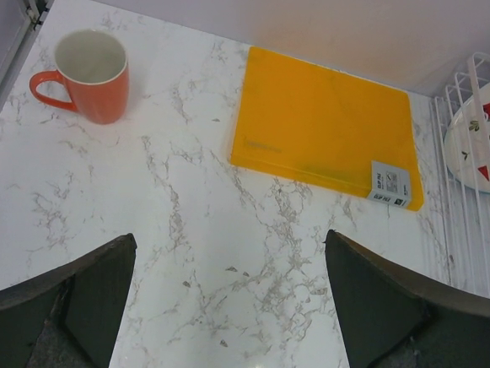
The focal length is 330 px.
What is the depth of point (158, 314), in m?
0.400
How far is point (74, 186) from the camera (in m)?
0.431
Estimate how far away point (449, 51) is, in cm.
54.1
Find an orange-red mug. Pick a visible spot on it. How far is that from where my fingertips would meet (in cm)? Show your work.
Where the fingertips would meet: pixel (228, 241), depth ≈ 14.9 cm
Orange-red mug: pixel (91, 60), depth ≈ 41.5 cm
Ahead = object depth - fingertip depth = 41.5 - 14.9 = 26.6 cm
Right of the fingertips ≈ -17.7 cm
Down from the fingertips ≈ -19.6 cm
Total distance = √(ahead² + right² + down²) = √(26.6² + (-17.7)² + (-19.6)²) = 37.5 cm
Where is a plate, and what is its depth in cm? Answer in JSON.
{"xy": [459, 156], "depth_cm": 56.1}
